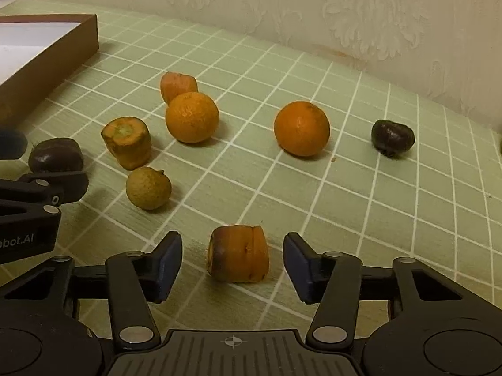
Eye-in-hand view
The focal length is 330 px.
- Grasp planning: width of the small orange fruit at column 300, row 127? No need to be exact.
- About 4 cm
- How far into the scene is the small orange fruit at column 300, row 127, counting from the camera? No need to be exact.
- About 24 cm
